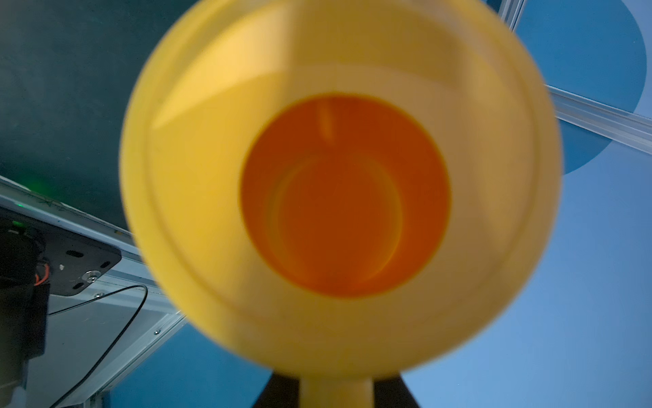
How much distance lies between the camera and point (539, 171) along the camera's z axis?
5.7 centimetres

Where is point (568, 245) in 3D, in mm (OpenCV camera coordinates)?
(356, 74, 334)

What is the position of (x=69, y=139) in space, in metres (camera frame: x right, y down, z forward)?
(-0.239, -0.045, 0.212)

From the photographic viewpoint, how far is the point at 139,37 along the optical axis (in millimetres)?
203

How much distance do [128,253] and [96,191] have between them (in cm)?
9.8

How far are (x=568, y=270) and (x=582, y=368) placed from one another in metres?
0.11

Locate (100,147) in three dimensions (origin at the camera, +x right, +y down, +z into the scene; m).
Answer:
(-0.227, -0.041, 0.229)

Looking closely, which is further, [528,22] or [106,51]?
[528,22]

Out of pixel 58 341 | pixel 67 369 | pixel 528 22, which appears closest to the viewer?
pixel 58 341

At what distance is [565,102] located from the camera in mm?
417

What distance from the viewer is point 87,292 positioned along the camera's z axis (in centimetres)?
29.6

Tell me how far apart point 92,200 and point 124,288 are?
0.15 m

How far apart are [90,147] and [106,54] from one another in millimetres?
85

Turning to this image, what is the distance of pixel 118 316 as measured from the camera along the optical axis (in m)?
0.35

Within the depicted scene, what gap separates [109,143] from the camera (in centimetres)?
23.1

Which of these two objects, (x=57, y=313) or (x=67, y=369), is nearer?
(x=57, y=313)

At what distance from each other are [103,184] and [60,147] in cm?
4.8

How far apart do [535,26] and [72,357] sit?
0.90 m

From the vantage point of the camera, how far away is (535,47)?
41.7 centimetres

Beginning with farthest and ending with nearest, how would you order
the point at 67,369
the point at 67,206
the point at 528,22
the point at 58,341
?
the point at 528,22, the point at 67,369, the point at 58,341, the point at 67,206

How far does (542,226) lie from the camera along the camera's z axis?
0.06 meters

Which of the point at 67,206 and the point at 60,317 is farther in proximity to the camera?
the point at 60,317

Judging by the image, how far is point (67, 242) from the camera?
0.811ft
